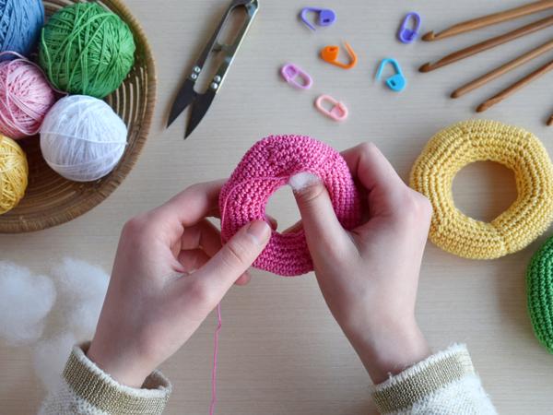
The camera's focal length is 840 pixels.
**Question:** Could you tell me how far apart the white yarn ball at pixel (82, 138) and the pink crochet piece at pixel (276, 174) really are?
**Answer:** Roughly 12.6 centimeters.

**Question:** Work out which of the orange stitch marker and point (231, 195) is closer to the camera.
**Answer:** Should be point (231, 195).

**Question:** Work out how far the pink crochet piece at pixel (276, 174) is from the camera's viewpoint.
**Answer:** Maybe 44.5 centimeters.

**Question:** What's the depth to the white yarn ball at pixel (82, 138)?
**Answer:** Around 49.3 centimeters.

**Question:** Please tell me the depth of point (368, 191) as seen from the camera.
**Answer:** Around 46.7 centimeters.

